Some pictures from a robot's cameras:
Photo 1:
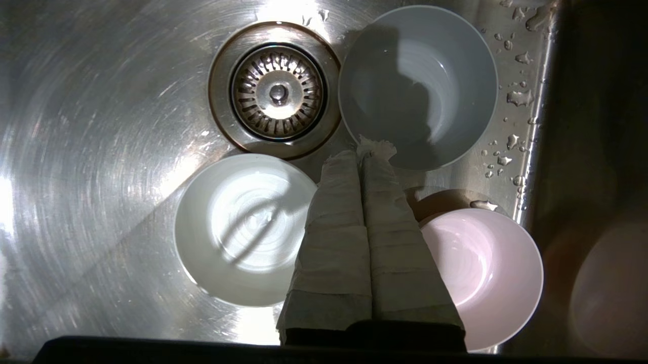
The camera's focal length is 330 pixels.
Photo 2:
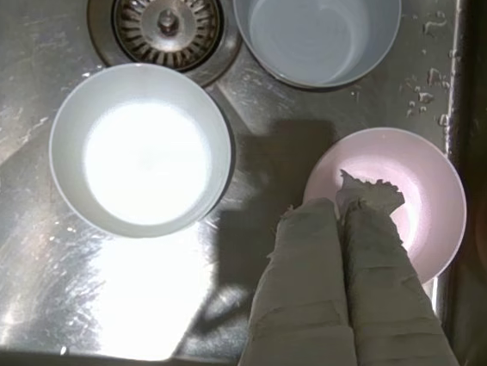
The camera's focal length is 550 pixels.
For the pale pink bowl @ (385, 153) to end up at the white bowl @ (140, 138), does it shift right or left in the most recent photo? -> left
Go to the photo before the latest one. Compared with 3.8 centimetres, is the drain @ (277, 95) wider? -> yep
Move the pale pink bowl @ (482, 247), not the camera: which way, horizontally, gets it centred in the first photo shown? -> left
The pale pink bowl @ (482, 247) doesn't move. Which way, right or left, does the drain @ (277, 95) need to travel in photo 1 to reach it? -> right
